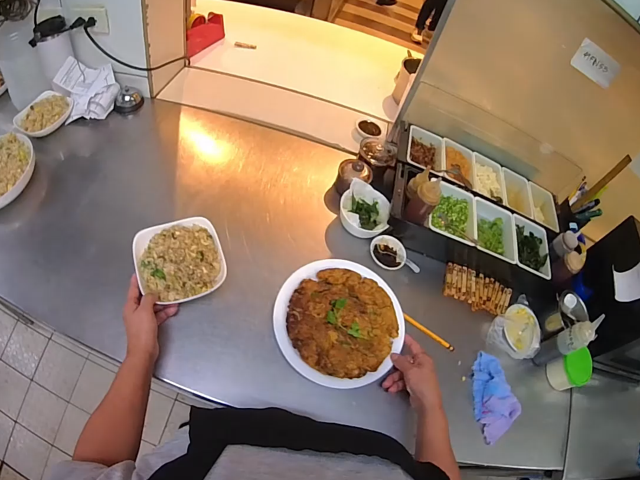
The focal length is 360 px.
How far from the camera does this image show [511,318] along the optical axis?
2.226 feet

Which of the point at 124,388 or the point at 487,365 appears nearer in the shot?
the point at 124,388

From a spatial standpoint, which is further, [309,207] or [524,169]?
[524,169]

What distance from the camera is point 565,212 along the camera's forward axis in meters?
0.80

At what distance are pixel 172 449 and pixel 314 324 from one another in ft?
1.17

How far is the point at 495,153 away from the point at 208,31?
934 millimetres

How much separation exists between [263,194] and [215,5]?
89.8 centimetres

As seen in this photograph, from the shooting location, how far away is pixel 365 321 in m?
0.61

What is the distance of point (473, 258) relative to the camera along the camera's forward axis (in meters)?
0.75

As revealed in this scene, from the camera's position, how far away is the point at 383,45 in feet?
4.07

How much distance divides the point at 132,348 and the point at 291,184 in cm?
45.9

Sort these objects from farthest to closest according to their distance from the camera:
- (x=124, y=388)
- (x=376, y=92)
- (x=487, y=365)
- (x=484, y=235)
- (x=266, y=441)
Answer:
(x=376, y=92), (x=484, y=235), (x=487, y=365), (x=124, y=388), (x=266, y=441)

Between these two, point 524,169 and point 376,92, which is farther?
point 376,92

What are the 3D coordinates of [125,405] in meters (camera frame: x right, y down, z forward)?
(-0.246, 0.214, 0.381)

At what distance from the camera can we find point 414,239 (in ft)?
2.44

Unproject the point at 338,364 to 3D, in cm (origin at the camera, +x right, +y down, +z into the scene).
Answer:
(3.2, 19.6, 55.2)

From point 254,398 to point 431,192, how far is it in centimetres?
45.6

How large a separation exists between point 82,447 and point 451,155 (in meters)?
0.92

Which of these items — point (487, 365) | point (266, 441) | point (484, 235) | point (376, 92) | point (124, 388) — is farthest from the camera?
point (376, 92)

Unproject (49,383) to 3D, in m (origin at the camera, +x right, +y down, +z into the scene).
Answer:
(-1.086, 0.581, 1.081)

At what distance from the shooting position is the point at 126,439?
0.35 metres

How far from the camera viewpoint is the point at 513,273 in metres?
0.74

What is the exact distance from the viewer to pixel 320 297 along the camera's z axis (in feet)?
1.99
